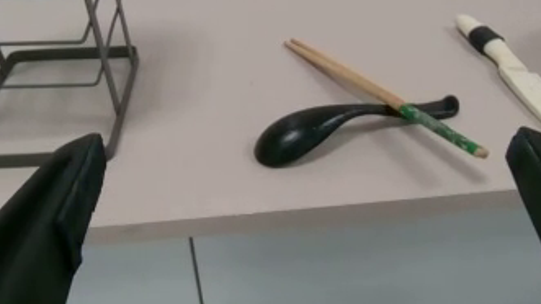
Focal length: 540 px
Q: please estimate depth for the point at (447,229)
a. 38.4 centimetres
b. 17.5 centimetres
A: a
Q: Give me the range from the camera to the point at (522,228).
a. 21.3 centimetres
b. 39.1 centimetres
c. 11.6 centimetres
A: b
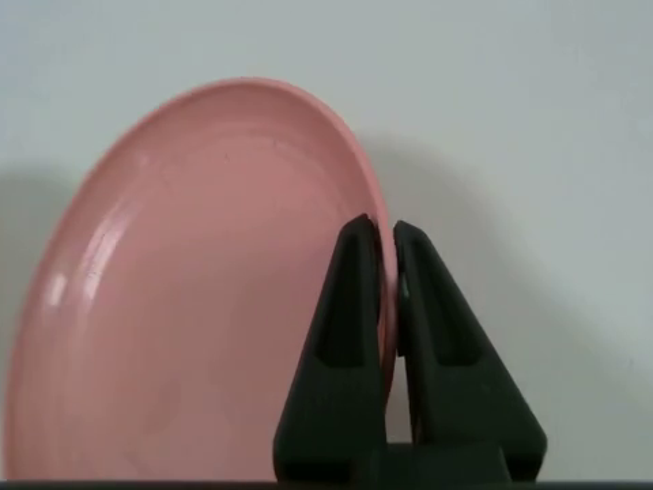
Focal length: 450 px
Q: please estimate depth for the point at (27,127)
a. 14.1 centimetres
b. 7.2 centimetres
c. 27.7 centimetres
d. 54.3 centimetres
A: c
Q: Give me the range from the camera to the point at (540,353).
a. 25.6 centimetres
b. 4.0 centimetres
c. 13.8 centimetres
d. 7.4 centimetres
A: c
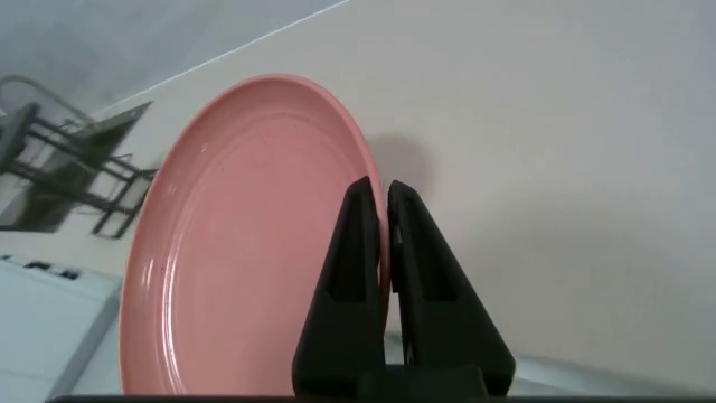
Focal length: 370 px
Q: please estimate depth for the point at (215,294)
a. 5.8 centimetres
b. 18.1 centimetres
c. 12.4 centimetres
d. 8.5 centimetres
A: b
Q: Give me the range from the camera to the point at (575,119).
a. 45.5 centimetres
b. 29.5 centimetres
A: b
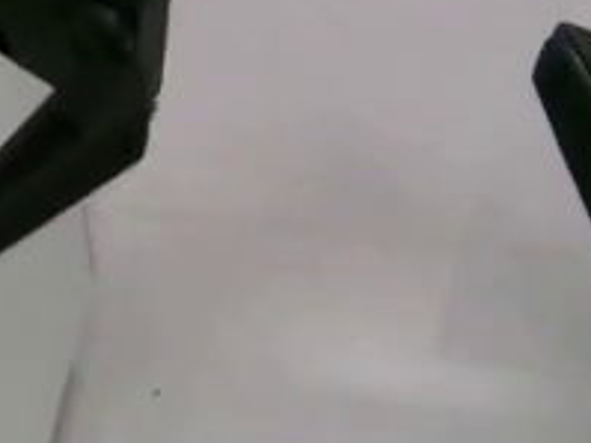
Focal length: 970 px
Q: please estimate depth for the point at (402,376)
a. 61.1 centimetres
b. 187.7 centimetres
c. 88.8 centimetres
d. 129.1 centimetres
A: c
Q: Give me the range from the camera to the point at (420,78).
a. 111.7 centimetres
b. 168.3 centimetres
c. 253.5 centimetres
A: a
